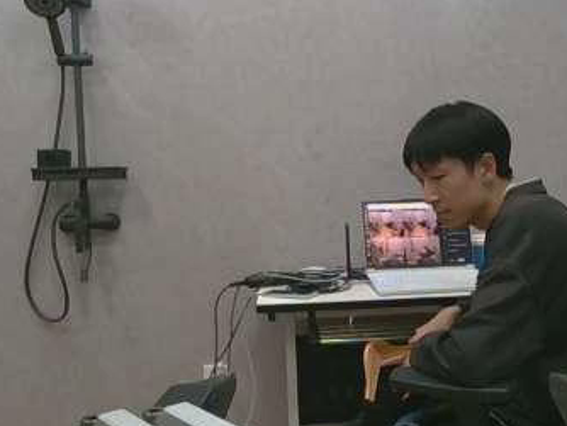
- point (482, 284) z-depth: 115.6 cm.
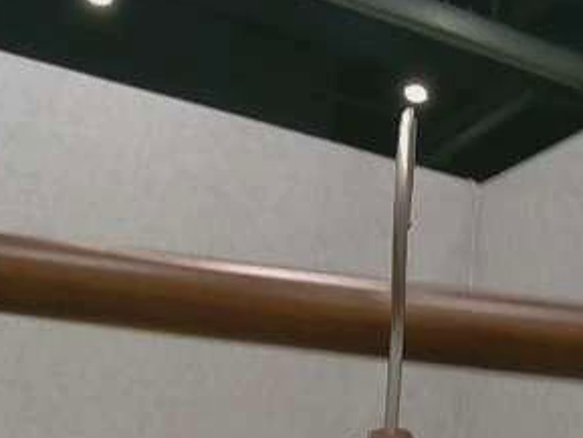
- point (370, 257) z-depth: 210.7 cm.
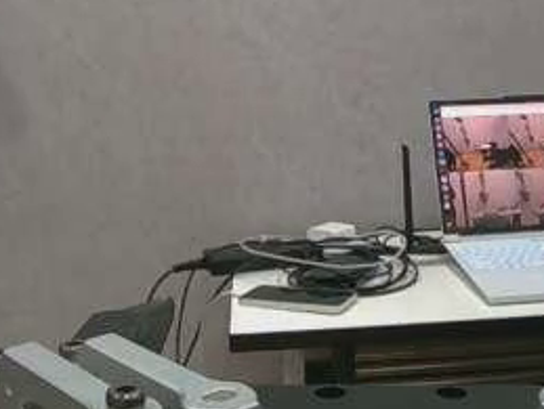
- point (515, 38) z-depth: 150.4 cm.
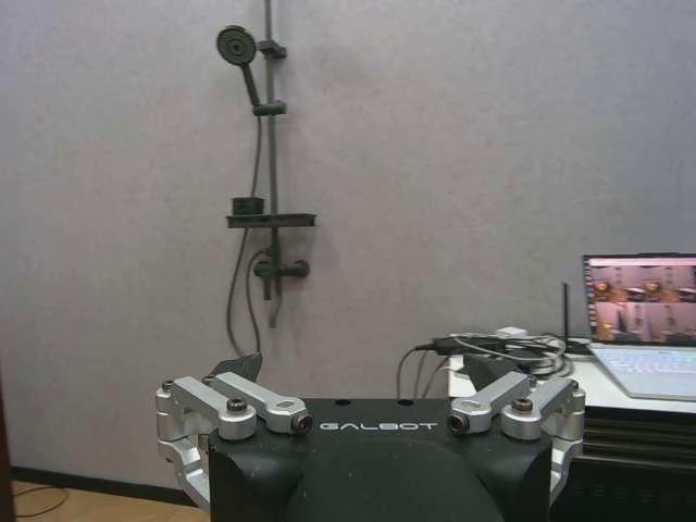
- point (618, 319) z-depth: 102.9 cm.
